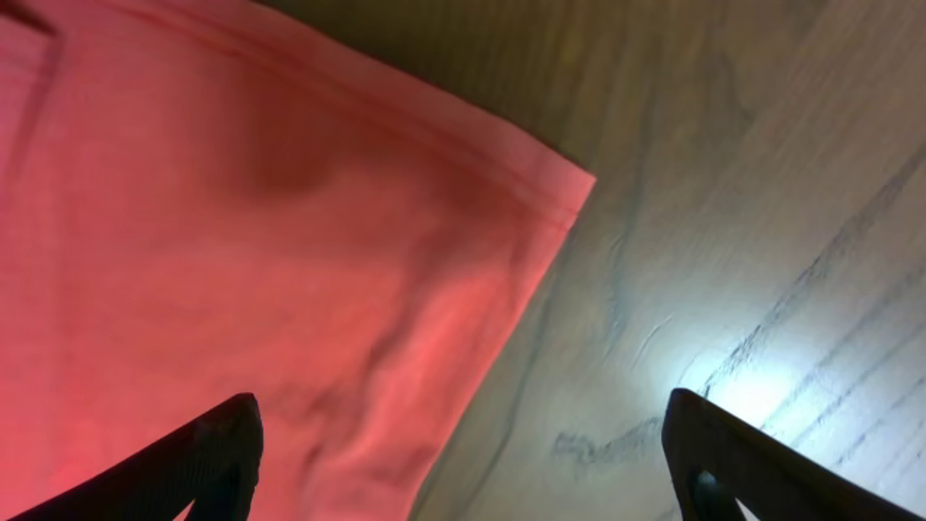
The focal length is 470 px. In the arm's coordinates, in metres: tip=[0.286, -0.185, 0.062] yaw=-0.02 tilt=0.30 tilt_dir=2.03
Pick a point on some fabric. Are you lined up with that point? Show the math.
Fabric: pixel (284, 225)
Where the gripper would land: (488, 324)
Error right in the picture ≈ -0.076 m
Error up in the picture ≈ 0.033 m
Picture right, in the arm's axes = (cos(yaw), sin(yaw)) = (cos(-0.02), sin(-0.02)) = (1.000, -0.020)
Picture up, in the arm's axes = (-sin(yaw), cos(yaw)) = (0.020, 1.000)
Move = error right * picture right + error up * picture up = -0.076 * (1.000, -0.020) + 0.033 * (0.020, 1.000) = (-0.075, 0.035) m
New position = tip + move = (0.286, -0.185) + (-0.075, 0.035) = (0.211, -0.150) m
Distance to move = sqrt((-0.075)^2 + 0.035^2) = 0.083 m
Lined up (within 0.02 m)? 0.083 >= 0.02, so no
